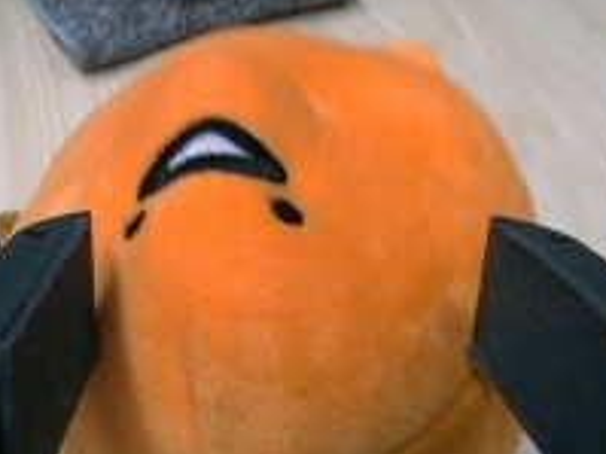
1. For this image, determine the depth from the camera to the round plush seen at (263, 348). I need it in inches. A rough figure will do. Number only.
4
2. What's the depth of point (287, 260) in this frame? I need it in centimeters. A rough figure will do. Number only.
11
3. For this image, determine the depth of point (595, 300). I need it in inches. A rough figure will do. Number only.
3
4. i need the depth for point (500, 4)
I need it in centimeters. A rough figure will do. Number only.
35
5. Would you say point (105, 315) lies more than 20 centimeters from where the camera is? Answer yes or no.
no
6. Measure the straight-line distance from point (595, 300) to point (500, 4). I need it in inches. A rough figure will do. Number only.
12
